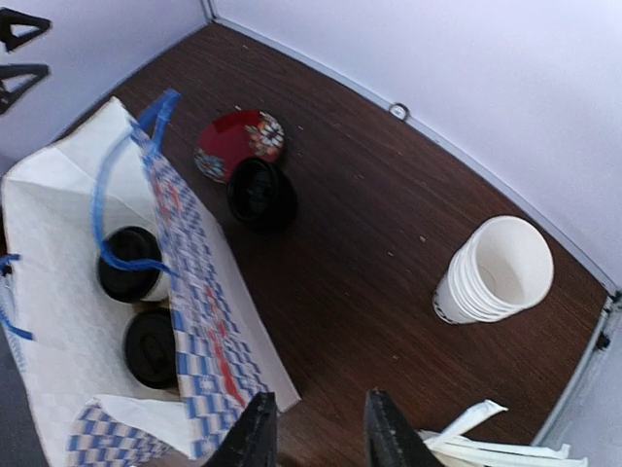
From this vantage point, how far off is the lidded cup located at (x=122, y=283)?
[A] 31.6 centimetres [B] 44.8 centimetres
Answer: A
From this vantage point, how far off is point (x=328, y=231)?
[A] 422.2 centimetres [B] 98.8 centimetres [C] 204.3 centimetres [D] 47.8 centimetres
Answer: D
From this vantage point, how far off is point (x=100, y=232)?
[A] 33.3 centimetres [B] 17.4 centimetres
Answer: A
From this vantage point, how far off is point (x=476, y=373)?
[A] 54.3 centimetres [B] 38.1 centimetres [C] 26.8 centimetres [D] 18.8 centimetres
Answer: B
From this vantage point, how far off is point (x=296, y=383)?
[A] 25.5 centimetres [B] 60.8 centimetres [C] 16.5 centimetres [D] 39.4 centimetres
Answer: D
